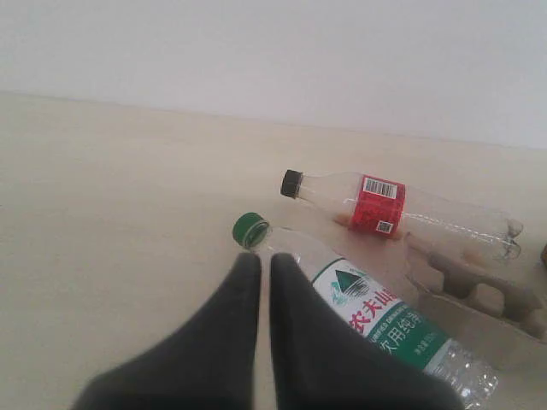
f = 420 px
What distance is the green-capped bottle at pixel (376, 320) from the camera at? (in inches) It's about 11.4 in away.
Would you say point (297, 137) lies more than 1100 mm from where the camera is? no
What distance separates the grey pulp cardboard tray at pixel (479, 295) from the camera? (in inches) Looks like 13.8 in.
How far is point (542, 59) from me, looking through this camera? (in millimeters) Roughly 648 mm.
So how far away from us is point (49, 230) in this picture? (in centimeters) I'd say 40.4 cm.
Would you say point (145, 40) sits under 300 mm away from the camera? no
